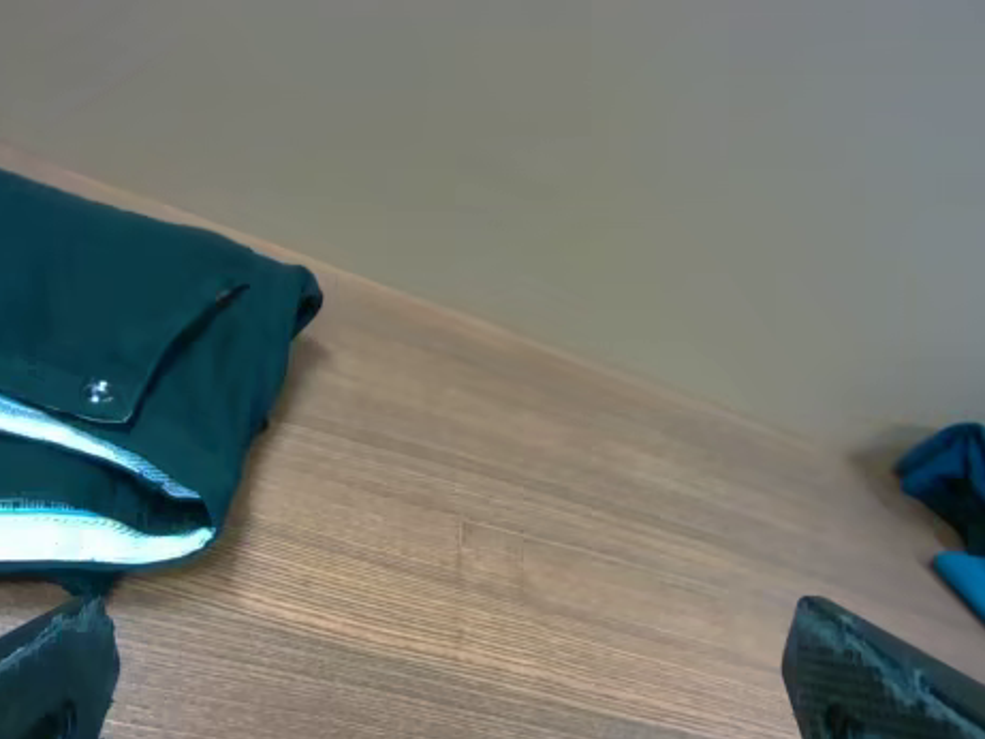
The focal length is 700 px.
Exercise: find the lateral displacement from the fingertips to the small snap @ x=99, y=394. Round it. Answer in a sentence.
It's 0.15m to the left.
How much farther forward along the gripper's axis is the small snap @ x=99, y=394 than the fingertips? Round it. Answer in a sentence.
It's 0.19m.
